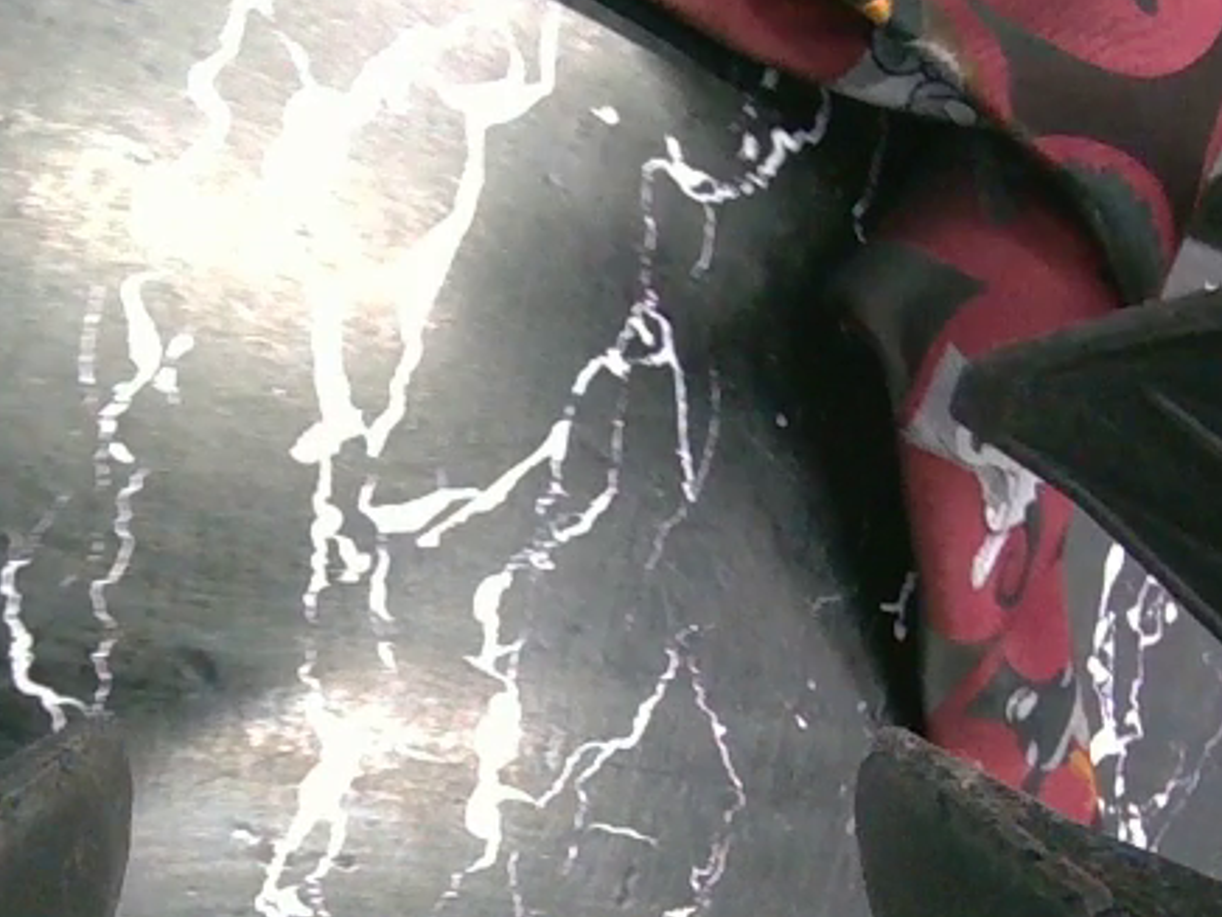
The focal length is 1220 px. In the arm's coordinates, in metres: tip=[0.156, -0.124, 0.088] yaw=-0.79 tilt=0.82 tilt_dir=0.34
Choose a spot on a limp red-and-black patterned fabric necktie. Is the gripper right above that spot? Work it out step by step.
Limp red-and-black patterned fabric necktie: pixel (1069, 37)
Spot straight below the gripper: (315, 651)
Gap right in the picture: about 0.127 m
Gap up in the picture: about 0.109 m
Picture right, in the arm's axes = (cos(yaw), sin(yaw)) = (cos(-0.79), sin(-0.79)) = (0.704, -0.710)
Picture up, in the arm's axes = (-sin(yaw), cos(yaw)) = (0.710, 0.704)
Move = gap right * picture right + gap up * picture up = 0.127 * (0.704, -0.710) + 0.109 * (0.710, 0.704) = (0.167, -0.013) m
New position = tip + move = (0.156, -0.124) + (0.167, -0.013) = (0.323, -0.137) m
Length of the move = sqrt(0.167^2 + (-0.013)^2) = 0.168 m
Lined up (within 0.02 m)? 0.168 >= 0.02, so no
